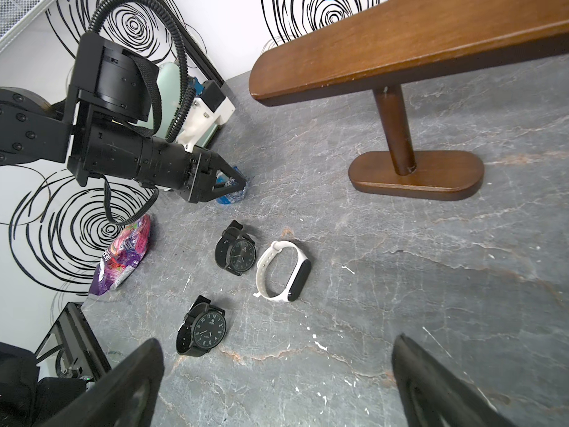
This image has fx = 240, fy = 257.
Query: Suppose you drive the end effector forward by 32 cm. Would you still come up short of the dark brown wooden stand at (437, 175)?
Result: No
Query: how far forward must the claw go to be level with the black watch at (235, 248)
Result: 18.9 cm
Query: does the gripper's pointing line pass within 4 cm of the black watch at (235, 248)
Result: No
Query: right shift needed to reach the dark brown wooden stand at (437, 175)?
Result: Yes
